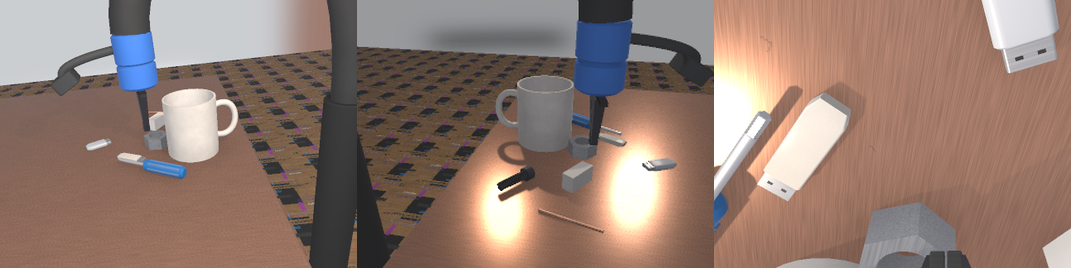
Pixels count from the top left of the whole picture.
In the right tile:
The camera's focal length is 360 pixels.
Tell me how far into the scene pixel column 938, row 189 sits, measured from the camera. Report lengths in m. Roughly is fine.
0.15 m.

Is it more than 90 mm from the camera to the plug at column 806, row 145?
Yes.

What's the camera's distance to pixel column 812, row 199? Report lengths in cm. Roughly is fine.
17 cm.

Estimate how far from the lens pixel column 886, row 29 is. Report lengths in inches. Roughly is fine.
5 in.

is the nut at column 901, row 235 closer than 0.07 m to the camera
No.

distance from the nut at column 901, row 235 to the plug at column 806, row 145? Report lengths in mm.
51 mm.

